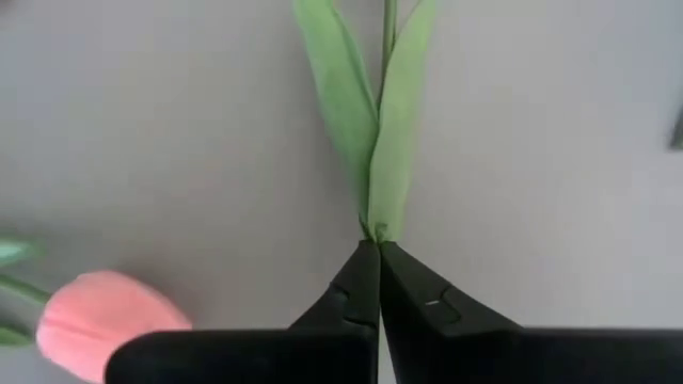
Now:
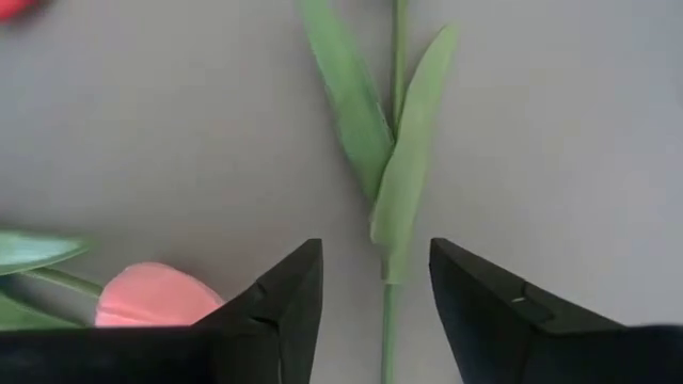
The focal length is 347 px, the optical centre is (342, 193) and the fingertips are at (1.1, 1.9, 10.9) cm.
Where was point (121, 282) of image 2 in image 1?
[70, 291]
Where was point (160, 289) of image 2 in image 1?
[113, 302]
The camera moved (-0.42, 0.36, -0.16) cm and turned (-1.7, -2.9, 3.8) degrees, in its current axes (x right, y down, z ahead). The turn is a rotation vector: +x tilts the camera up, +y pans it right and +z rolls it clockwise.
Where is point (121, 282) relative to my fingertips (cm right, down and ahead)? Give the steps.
In image 1: (70, 291)
Lens distortion: small
Without the rotation = (70, 291) rotated by (1.7, 2.9, -3.8) degrees = (106, 293)
Parallax in x = 106 - 121 = -15 px
Pixels from centre = 106 - 342 = -236 px
Depth = (focal length * move right - pixels from centre * move ahead) / parallax = (347 * (-0.42) - (-236) * (-0.16)) / (-15) = (-145.74 - 37.76) / (-15) = -183.5 / (-15) = 12.2 cm
Right of the camera ~ -7.9 cm
Down from the camera ~ 3.2 cm
From the fingertips = (right, down, depth) - fingertips = (-7.9, 3.2, 12.2) - (1.1, 1.9, 10.9) = (-9.0, 1.3, 1.3) cm
Would closing now pinch that exact spot? no
